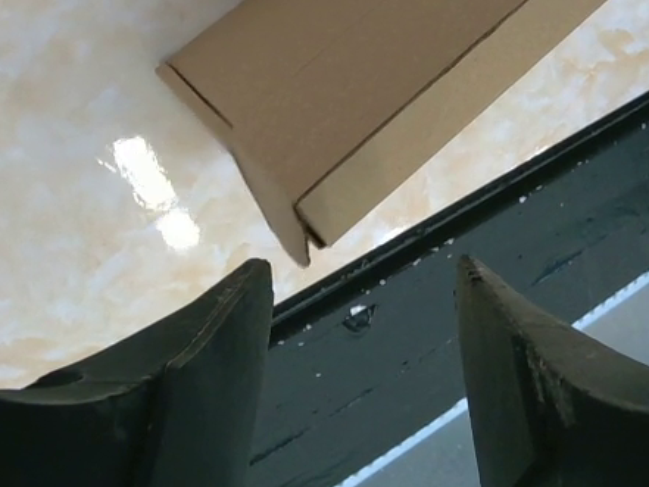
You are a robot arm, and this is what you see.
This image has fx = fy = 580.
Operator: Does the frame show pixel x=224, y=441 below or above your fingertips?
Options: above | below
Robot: below
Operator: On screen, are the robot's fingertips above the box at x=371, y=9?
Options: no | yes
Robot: no
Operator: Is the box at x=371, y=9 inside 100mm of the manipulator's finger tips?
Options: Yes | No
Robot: Yes
